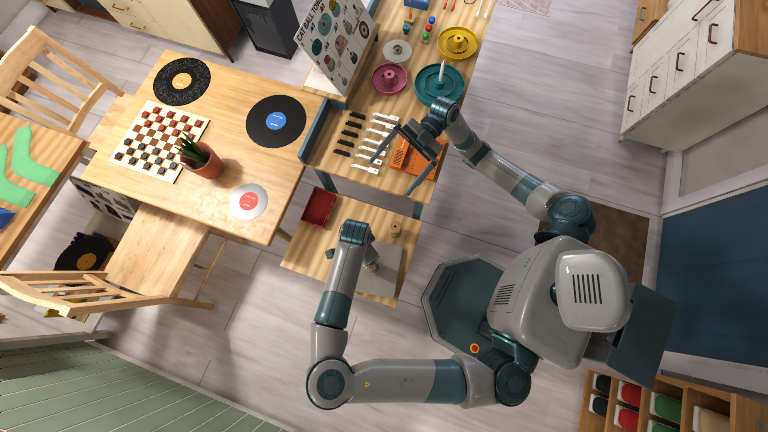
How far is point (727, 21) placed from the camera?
1497 millimetres

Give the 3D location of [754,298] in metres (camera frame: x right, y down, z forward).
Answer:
(1.656, 0.369, 1.369)

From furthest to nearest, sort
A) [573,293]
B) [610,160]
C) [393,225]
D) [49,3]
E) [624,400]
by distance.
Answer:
[49,3] → [610,160] → [624,400] → [393,225] → [573,293]

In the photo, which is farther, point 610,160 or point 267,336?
point 610,160

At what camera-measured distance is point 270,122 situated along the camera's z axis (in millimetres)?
1499

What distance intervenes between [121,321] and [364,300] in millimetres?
1576

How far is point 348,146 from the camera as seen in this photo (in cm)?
138.3

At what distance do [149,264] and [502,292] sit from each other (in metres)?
1.735

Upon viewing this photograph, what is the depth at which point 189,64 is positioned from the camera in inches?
63.54

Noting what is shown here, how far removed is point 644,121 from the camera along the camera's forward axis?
76.14 inches

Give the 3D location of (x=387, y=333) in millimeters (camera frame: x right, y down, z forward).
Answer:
(22, 731, 1906)

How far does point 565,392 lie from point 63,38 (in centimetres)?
470.8

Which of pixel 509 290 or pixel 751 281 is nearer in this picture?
pixel 509 290

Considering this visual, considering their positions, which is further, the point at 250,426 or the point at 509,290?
the point at 250,426

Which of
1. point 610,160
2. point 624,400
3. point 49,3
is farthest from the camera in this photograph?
point 49,3

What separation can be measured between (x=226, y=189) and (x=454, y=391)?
1250 millimetres

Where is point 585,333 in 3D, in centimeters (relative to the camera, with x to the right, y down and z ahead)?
(46.6, 27.2, 70.8)

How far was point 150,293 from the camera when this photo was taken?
5.150 ft

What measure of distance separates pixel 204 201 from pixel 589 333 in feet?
4.932

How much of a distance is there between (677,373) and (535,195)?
1552mm

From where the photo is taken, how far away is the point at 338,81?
132.0 centimetres

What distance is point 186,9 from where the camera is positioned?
203.1cm

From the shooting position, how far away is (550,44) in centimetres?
248.1
